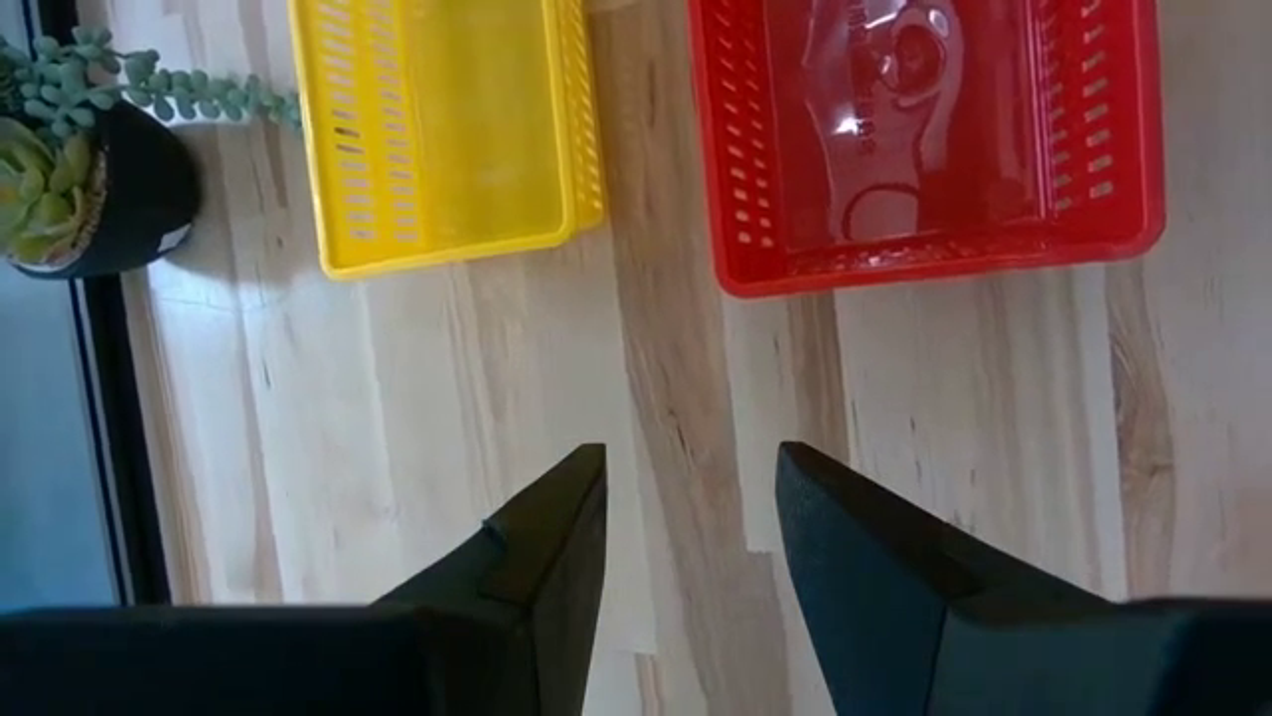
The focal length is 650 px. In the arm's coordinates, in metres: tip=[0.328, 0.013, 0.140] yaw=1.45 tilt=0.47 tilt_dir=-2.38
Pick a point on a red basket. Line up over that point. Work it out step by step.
Red basket: at (935, 128)
Spot straight below the gripper: (811, 390)
Offset right in the image ≈ 0.043 m
Offset up in the image ≈ 0.096 m
Image right, in the arm's axes = (cos(yaw), sin(yaw)) = (cos(1.45), sin(1.45)) = (0.121, 0.993)
Image up, in the arm's axes = (-sin(yaw), cos(yaw)) = (-0.993, 0.121)
Move = offset right × image right + offset up × image up = 0.043 × (0.121, 0.993) + 0.096 × (-0.993, 0.121) = (-0.090, 0.054) m
Target = tip + move = (0.328, 0.013) + (-0.090, 0.054) = (0.238, 0.067) m
Length of the move = √((-0.090)² + 0.054²) = 0.105 m
Lined up before moving (within 0.02 m)? 0.105 ≥ 0.02, so no
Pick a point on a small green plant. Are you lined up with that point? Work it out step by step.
Small green plant: at (42, 172)
Spot straight below the gripper: (811, 390)
Offset right in the image ≈ -0.329 m
Offset up in the image ≈ 0.096 m
Image right, in the arm's axes = (cos(yaw), sin(yaw)) = (cos(1.45), sin(1.45)) = (0.121, 0.993)
Image up, in the arm's axes = (-sin(yaw), cos(yaw)) = (-0.993, 0.121)
Move = offset right × image right + offset up × image up = -0.329 × (0.121, 0.993) + 0.096 × (-0.993, 0.121) = (-0.135, -0.315) m
Target = tip + move = (0.328, 0.013) + (-0.135, -0.315) = (0.193, -0.302) m
Length of the move = √((-0.135)² + (-0.315)²) = 0.343 m
Lined up (within 0.02 m)? 0.343 ≥ 0.02, so no
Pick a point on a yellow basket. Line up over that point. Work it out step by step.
Yellow basket: at (444, 80)
Spot straight below the gripper: (811, 390)
Offset right in the image ≈ -0.165 m
Offset up in the image ≈ 0.139 m
Image right, in the arm's axes = (cos(yaw), sin(yaw)) = (cos(1.45), sin(1.45)) = (0.121, 0.993)
Image up, in the arm's axes = (-sin(yaw), cos(yaw)) = (-0.993, 0.121)
Move = offset right × image right + offset up × image up = -0.165 × (0.121, 0.993) + 0.139 × (-0.993, 0.121) = (-0.158, -0.147) m
Target = tip + move = (0.328, 0.013) + (-0.158, -0.147) = (0.170, -0.134) m
Length of the move = √((-0.158)² + (-0.147)²) = 0.216 m
Lined up before moving (within 0.02 m)? 0.216 ≥ 0.02, so no
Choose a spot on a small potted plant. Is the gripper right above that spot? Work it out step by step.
Small potted plant: at (100, 178)
Spot straight below the gripper: (811, 390)
Offset right in the image ≈ -0.317 m
Offset up in the image ≈ 0.096 m
Image right, in the arm's axes = (cos(yaw), sin(yaw)) = (cos(1.45), sin(1.45)) = (0.121, 0.993)
Image up, in the arm's axes = (-sin(yaw), cos(yaw)) = (-0.993, 0.121)
Move = offset right × image right + offset up × image up = -0.317 × (0.121, 0.993) + 0.096 × (-0.993, 0.121) = (-0.134, -0.303) m
Target = tip + move = (0.328, 0.013) + (-0.134, -0.303) = (0.194, -0.290) m
Length of the move = √((-0.134)² + (-0.303)²) = 0.331 m
Lined up (within 0.02 m)? 0.331 ≥ 0.02, so no
